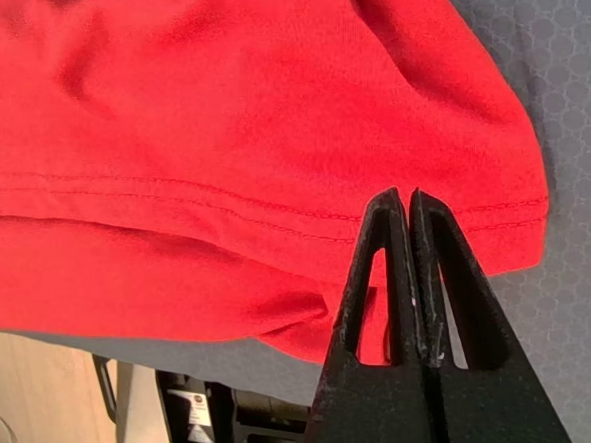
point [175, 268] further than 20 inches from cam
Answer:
no
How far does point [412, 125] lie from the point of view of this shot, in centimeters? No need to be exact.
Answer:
approximately 15 centimeters
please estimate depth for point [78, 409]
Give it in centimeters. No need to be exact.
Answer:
approximately 133 centimeters
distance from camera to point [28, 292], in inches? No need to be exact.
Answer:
approximately 10 inches
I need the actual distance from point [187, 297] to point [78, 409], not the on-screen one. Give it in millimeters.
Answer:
approximately 1282 millimeters
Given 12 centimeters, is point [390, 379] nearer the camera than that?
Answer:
yes
